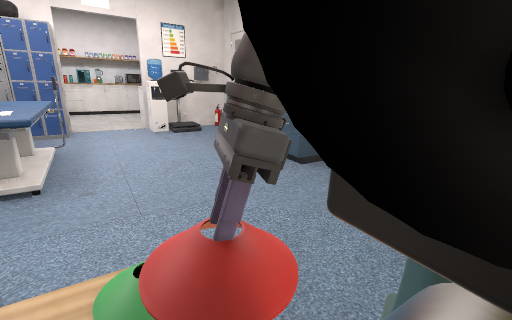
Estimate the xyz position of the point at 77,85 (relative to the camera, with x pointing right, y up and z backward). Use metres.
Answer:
(-4.715, 1.968, -6.841)

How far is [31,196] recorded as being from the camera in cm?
227.6

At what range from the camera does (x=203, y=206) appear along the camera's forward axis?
220.1 centimetres

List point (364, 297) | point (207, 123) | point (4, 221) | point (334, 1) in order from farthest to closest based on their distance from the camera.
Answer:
point (207, 123) > point (4, 221) > point (364, 297) > point (334, 1)

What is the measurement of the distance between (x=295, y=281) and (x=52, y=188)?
9.611ft

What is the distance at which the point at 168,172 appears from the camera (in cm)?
297.4

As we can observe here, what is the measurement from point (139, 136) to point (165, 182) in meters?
2.485

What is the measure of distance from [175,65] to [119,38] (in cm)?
345.7

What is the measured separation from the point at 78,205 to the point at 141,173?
0.821 m

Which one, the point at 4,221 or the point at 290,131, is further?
the point at 290,131

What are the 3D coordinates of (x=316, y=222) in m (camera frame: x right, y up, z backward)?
(0.469, -0.484, -2.007)

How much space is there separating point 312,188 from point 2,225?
99.04 inches

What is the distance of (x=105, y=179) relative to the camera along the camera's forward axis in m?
2.709

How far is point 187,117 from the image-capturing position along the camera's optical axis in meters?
5.906

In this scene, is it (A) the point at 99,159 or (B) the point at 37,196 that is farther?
(A) the point at 99,159

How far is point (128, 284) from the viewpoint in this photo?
44.6 centimetres

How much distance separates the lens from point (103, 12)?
4.604m

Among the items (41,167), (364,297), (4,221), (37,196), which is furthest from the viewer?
(41,167)

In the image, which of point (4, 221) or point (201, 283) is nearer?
point (201, 283)

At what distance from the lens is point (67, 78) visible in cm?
715.8

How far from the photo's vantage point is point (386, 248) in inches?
67.50

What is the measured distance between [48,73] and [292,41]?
5.382 metres

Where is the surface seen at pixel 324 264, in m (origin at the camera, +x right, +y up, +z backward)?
(0.408, -0.622, -1.542)
